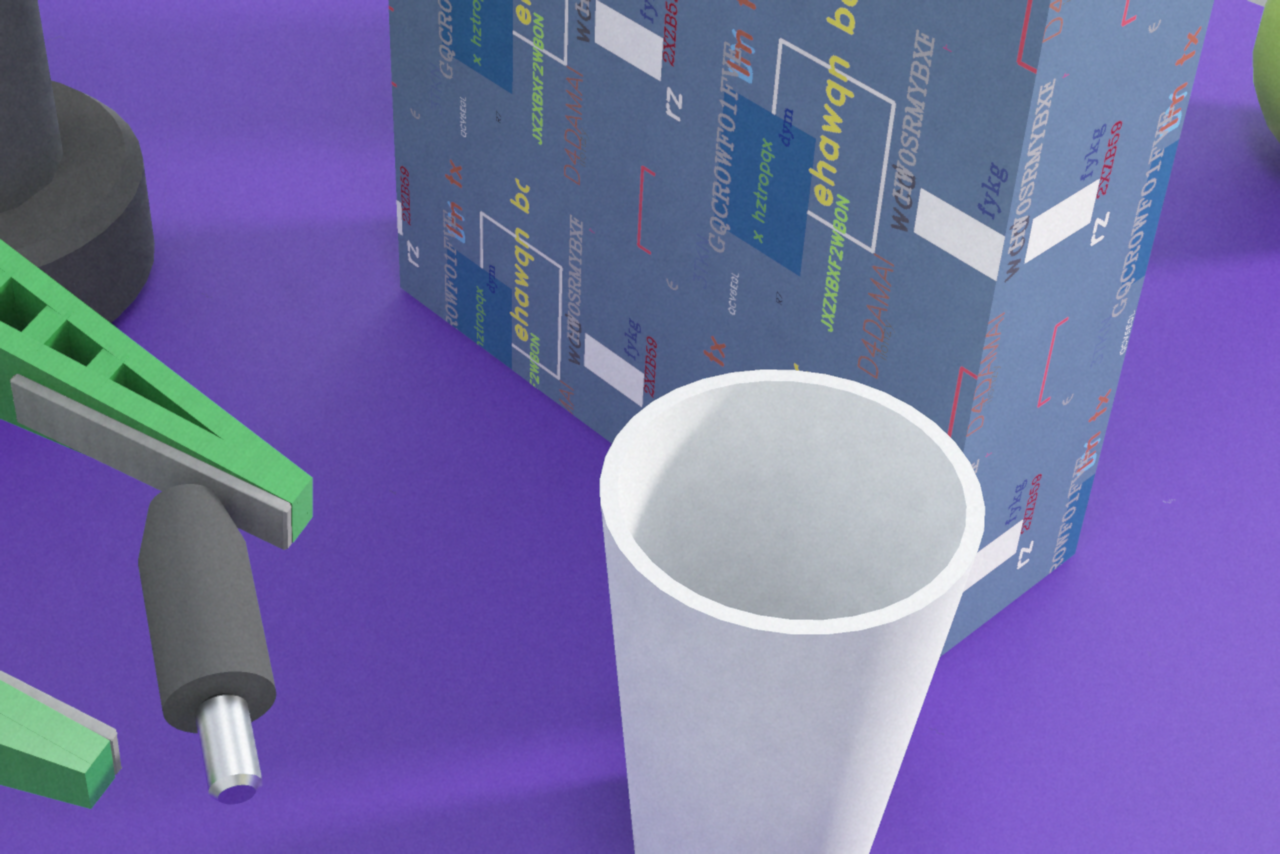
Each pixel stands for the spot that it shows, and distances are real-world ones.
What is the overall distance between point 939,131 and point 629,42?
83 mm

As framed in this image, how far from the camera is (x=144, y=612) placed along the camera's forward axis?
18.24 inches

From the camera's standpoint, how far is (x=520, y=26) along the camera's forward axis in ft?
1.517

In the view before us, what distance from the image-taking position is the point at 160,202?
1.897 ft

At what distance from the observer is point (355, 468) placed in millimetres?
501

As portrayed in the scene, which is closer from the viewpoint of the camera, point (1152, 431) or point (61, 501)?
point (61, 501)

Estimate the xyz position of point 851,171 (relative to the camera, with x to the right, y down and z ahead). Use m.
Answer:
(0.041, -0.049, 0.404)

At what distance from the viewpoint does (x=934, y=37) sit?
0.373 meters

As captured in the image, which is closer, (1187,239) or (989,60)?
(989,60)

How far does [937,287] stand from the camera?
0.401m

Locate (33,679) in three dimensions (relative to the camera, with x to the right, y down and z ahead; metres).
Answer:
(-0.129, 0.054, 0.447)

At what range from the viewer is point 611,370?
49.6cm

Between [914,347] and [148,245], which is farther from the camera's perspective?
[148,245]

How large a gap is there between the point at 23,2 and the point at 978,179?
0.787ft

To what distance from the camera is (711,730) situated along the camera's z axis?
35.8cm

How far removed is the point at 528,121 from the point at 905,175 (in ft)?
0.373
